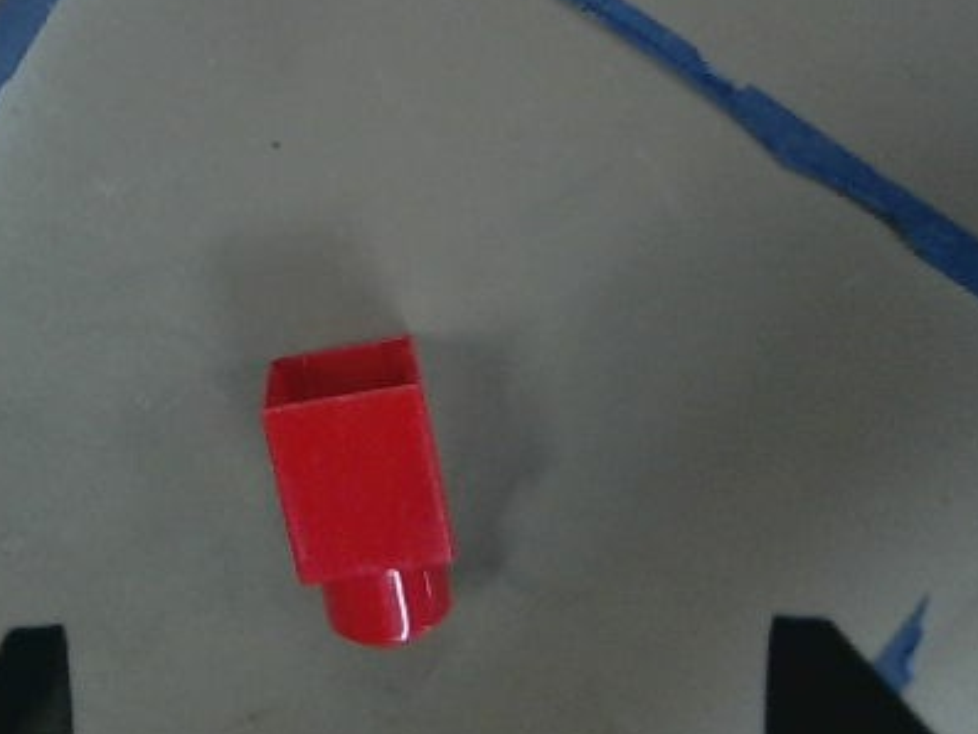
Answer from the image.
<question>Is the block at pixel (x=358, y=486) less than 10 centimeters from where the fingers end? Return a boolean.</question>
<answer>true</answer>
